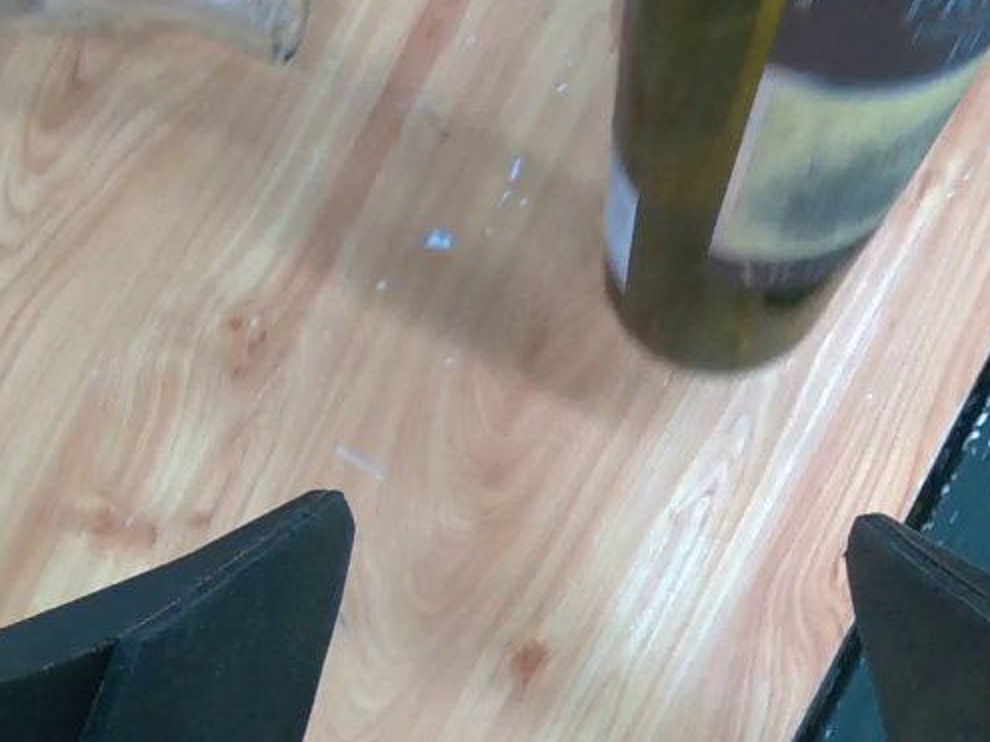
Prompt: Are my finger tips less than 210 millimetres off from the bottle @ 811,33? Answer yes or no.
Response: yes

